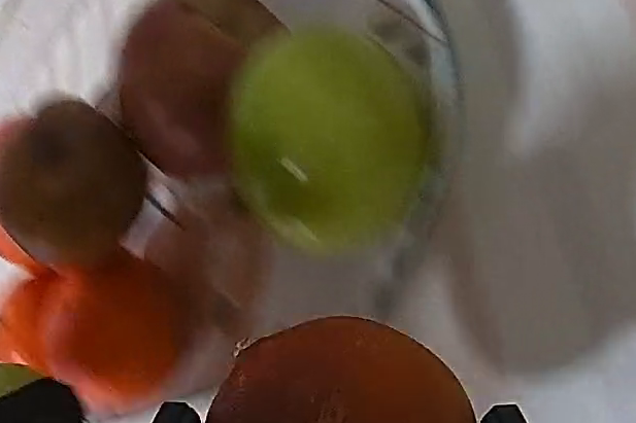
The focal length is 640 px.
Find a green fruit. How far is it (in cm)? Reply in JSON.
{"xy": [328, 124], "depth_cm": 15.9}
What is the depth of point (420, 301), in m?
0.202
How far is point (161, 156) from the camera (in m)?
0.213
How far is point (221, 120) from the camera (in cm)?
20.0
